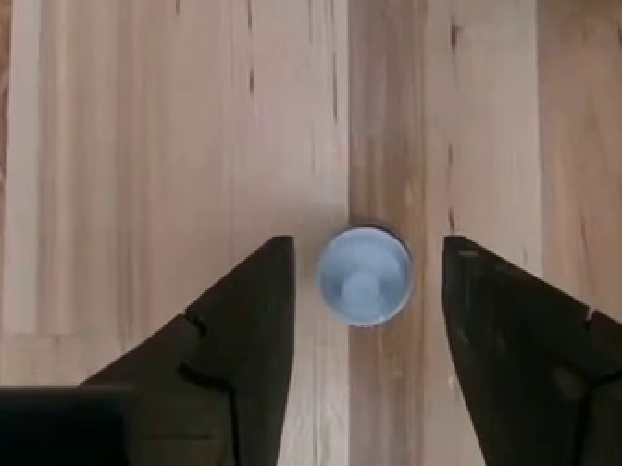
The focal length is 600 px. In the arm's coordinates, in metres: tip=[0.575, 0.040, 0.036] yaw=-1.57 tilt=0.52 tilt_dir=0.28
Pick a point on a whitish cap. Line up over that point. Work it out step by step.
Whitish cap: pixel (363, 282)
Spot straight below the gripper: (376, 257)
Error right in the image: about -0.002 m
Error up in the image: about -0.004 m
Image right, in the arm's axes = (cos(yaw), sin(yaw)) = (cos(-1.57), sin(-1.57)) = (0.001, -1.000)
Image up, in the arm's axes = (-sin(yaw), cos(yaw)) = (1.000, 0.001)
Move = error right * image right + error up * image up = -0.002 * (0.001, -1.000) + (-0.004) * (1.000, 0.001) = (-0.004, 0.002) m
Target = tip + move = (0.575, 0.040) + (-0.004, 0.002) = (0.571, 0.042) m
Distance to move = sqrt((-0.004)^2 + 0.002^2) = 0.004 m
Lined up to begin with (within 0.02 m)? 0.004 < 0.02, so yes
